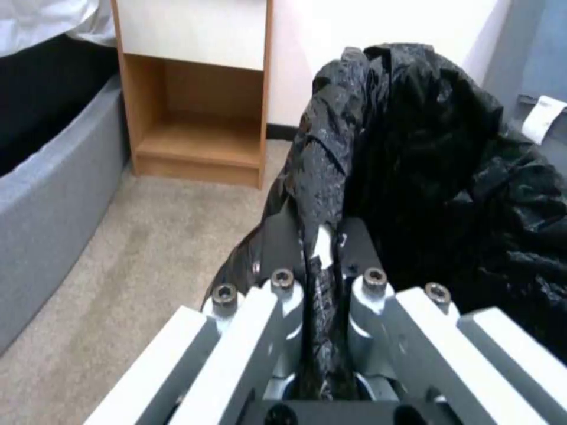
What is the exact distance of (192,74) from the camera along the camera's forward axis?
1070 mm

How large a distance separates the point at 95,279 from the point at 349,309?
2.180ft

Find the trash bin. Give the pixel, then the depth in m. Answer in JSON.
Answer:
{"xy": [437, 154], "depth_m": 0.193}

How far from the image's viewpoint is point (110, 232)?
2.309 ft

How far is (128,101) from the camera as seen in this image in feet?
2.609

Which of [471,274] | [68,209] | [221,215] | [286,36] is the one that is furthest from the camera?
[286,36]

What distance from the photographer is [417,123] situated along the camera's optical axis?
181mm

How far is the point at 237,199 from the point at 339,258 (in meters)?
0.779

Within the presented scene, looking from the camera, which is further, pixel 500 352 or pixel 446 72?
pixel 446 72

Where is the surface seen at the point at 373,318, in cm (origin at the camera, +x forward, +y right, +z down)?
(8.4, 2.6, 2.3)

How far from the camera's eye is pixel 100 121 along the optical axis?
71.5cm

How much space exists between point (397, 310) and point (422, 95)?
128mm

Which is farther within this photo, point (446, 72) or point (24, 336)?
point (24, 336)

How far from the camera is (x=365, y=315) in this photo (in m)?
0.085

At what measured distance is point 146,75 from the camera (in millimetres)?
888

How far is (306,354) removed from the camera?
0.305ft

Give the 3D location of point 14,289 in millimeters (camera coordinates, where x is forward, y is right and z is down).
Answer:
(479, -451, 99)

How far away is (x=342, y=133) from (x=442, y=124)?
94 millimetres
